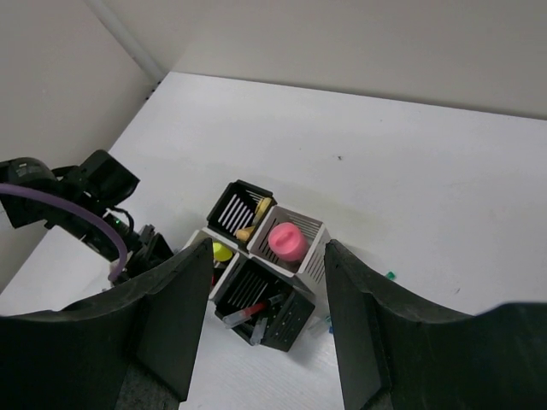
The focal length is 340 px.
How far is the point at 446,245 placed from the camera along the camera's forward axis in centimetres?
46.0

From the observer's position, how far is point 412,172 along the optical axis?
0.530 m

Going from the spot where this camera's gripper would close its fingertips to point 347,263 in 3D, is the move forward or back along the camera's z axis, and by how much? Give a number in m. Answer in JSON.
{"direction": "back", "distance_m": 0.039}

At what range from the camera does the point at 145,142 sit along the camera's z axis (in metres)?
0.797

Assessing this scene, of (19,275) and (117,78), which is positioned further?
(117,78)

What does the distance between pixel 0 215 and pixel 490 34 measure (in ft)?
2.055

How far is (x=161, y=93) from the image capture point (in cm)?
87.4

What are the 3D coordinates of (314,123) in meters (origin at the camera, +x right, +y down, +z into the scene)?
(0.065, -0.153, 0.647)

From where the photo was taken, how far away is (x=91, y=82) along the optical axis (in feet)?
2.656

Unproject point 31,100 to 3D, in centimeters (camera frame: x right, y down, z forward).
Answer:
(-54.1, -22.2, 71.8)

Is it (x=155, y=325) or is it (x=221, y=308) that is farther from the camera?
(x=221, y=308)

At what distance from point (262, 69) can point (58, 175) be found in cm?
44.5

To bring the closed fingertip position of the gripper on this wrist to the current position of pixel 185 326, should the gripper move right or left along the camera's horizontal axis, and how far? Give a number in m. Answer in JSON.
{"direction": "left", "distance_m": 0.025}

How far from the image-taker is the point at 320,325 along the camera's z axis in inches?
18.33

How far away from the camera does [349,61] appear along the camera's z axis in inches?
22.81

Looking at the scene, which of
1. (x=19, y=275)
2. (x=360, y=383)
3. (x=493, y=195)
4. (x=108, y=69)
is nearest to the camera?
(x=360, y=383)

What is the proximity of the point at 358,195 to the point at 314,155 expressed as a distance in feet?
0.389

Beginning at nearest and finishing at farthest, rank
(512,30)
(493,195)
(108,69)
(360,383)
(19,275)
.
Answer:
(360,383) < (512,30) < (493,195) < (19,275) < (108,69)

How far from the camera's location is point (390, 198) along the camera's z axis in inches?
20.53

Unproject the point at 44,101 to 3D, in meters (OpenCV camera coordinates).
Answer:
(-0.528, -0.226, 0.738)

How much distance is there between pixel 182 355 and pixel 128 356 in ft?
0.131

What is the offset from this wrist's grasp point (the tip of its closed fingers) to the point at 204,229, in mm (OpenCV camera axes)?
(-103, 19, 329)

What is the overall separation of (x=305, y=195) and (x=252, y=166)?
0.434ft

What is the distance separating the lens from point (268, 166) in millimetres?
633

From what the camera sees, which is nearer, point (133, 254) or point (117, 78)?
point (133, 254)

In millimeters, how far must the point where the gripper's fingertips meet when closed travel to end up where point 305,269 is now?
270

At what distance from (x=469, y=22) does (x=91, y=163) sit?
528 mm
